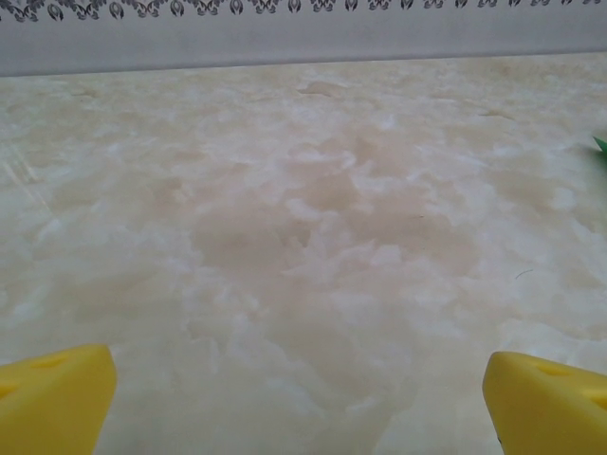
- camera to the paper plane seen at (601,144) distance pls
Answer in millimeters.
- 276 millimeters
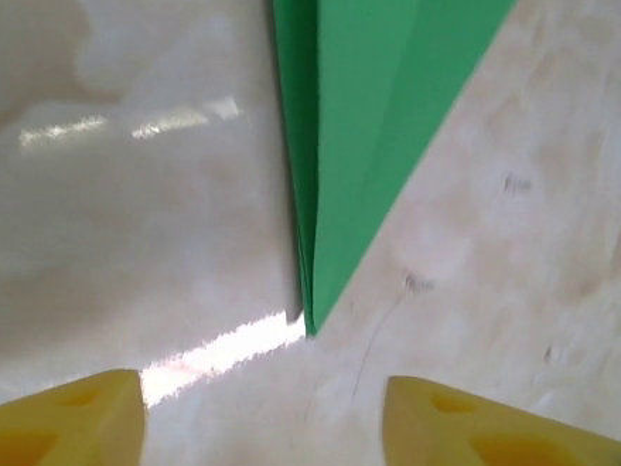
- camera to point (501,347) distance pls
Answer in millimeters.
- 202 millimeters
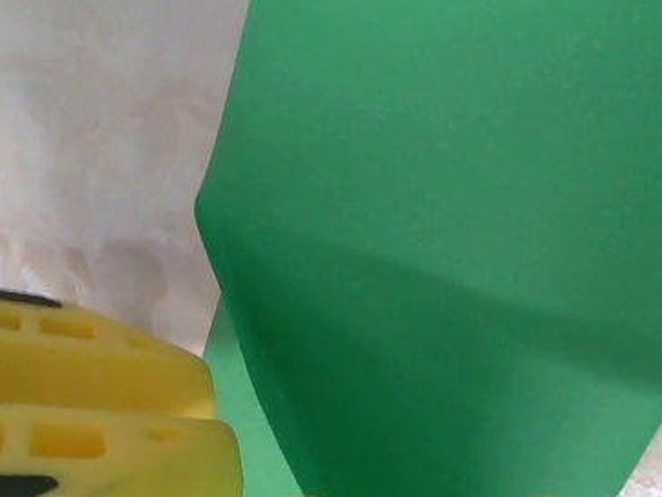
- camera to point (629,370) distance pls
Answer in millimeters.
- 112 millimeters
